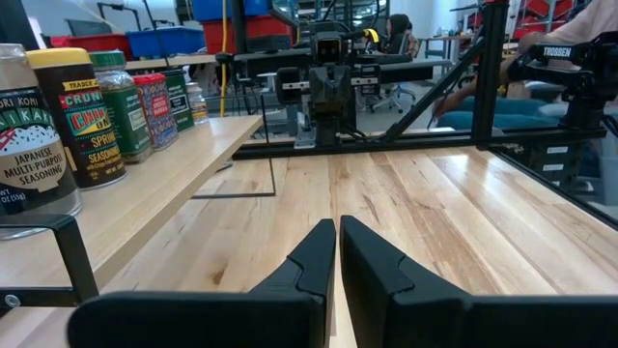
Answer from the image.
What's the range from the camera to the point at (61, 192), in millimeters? 210 mm
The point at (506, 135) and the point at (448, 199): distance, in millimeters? 390 mm
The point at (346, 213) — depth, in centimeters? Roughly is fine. 48 cm
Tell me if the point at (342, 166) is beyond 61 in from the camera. Nope
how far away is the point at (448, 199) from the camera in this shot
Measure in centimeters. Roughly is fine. 50 cm
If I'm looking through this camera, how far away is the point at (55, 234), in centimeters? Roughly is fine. 14 cm
